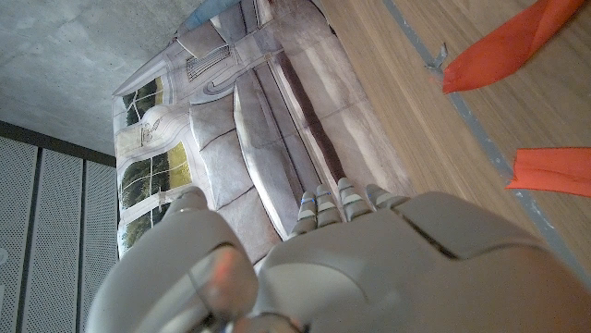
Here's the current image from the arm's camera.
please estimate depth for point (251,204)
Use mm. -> In camera coordinates, point (251,204) has a depth of 564 mm.
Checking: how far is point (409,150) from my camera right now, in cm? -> The camera sees point (409,150) at a depth of 43.6 cm.
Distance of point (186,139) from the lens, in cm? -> Point (186,139) lies at roughly 69.6 cm from the camera.
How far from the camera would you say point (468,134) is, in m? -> In this image, the depth of point (468,134) is roughly 0.259 m.
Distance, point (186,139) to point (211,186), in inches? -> As the crow flies, point (186,139) to point (211,186) is 7.6 in.
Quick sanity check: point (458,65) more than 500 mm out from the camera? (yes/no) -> no
